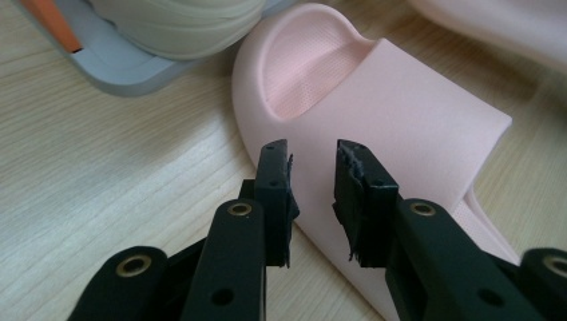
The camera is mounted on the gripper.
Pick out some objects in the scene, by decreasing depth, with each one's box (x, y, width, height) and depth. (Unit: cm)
1. pink slipper: [233, 4, 285, 316]; 17.3 cm
2. gray plastic base: [55, 0, 241, 96]; 14.9 cm
3. beige ribbed object: [90, 0, 176, 60]; 13.7 cm

